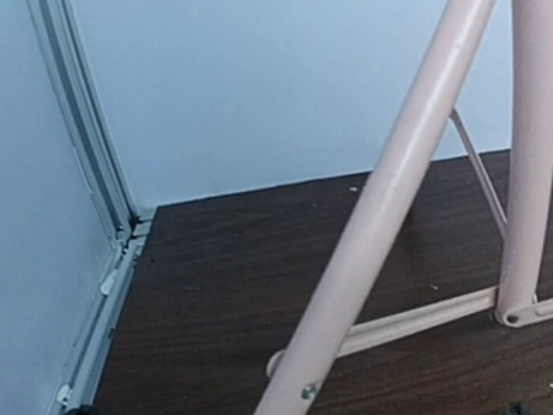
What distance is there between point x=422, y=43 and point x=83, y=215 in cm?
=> 37.9
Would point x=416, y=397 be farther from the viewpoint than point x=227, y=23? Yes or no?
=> no
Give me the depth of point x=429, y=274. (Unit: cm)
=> 32.4
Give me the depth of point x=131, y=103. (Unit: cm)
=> 46.2
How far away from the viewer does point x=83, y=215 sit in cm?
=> 46.0
